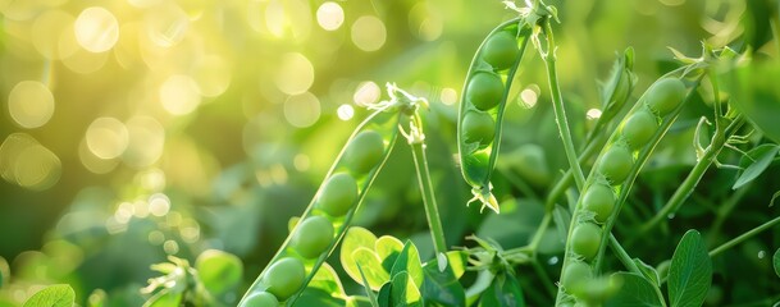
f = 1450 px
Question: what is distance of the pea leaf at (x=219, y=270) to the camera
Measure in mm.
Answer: Approximately 630 mm

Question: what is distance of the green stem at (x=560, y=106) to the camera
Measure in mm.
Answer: Approximately 477 mm

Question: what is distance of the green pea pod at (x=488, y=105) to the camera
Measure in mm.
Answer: Approximately 497 mm

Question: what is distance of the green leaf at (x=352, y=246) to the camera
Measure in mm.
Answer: Approximately 548 mm

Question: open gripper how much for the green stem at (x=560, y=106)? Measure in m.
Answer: Approximately 0.003 m

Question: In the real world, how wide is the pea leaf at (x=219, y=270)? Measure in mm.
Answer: Approximately 21 mm

